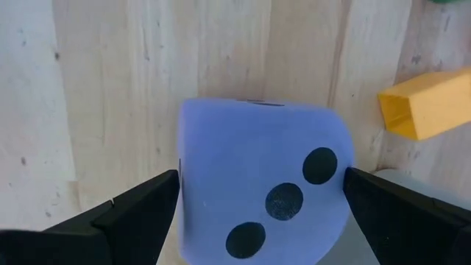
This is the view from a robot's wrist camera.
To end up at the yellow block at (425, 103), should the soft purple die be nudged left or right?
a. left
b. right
b.

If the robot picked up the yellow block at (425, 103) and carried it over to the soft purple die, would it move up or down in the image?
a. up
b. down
b.

